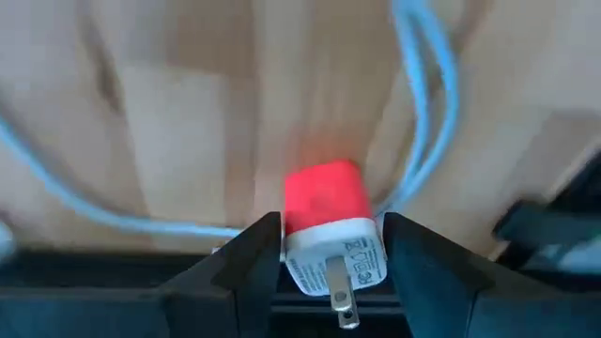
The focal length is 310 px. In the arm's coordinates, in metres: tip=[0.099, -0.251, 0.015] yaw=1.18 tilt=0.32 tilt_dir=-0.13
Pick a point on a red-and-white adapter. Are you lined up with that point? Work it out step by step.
Red-and-white adapter: pixel (323, 203)
Going straight down, the gripper lands at: (330, 224)
Error right in the picture ~ -0.002 m
Error up in the picture ~ 0.009 m
Picture right, in the arm's axes = (cos(yaw), sin(yaw)) = (cos(1.18), sin(1.18)) = (0.381, 0.925)
Picture up, in the arm's axes = (-sin(yaw), cos(yaw)) = (-0.925, 0.381)
Move = error right * picture right + error up * picture up = -0.002 * (0.381, 0.925) + 0.009 * (-0.925, 0.381) = (-0.009, 0.002) m
New position = tip + move = (0.099, -0.251) + (-0.009, 0.002) = (0.090, -0.249) m
Length of the move = sqrt((-0.009)**2 + 0.002**2) = 0.009 m
Lined up (within 0.02 m)? 0.009 < 0.02, so yes
